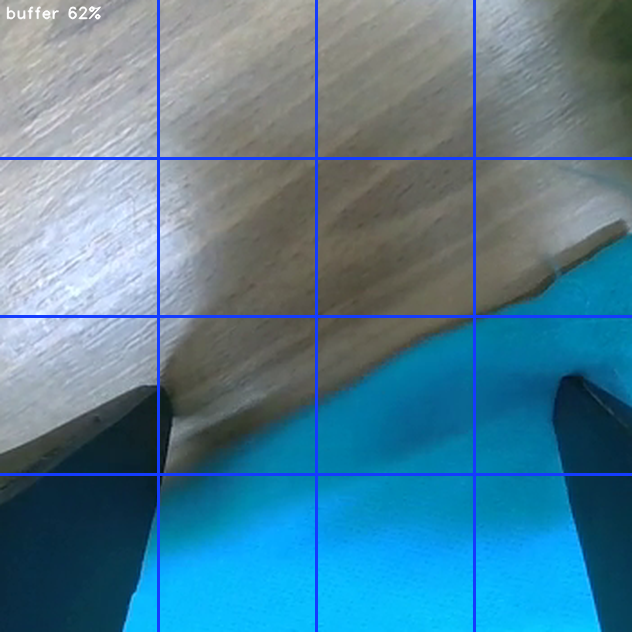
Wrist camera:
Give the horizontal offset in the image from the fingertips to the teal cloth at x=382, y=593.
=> 0.2 inches right
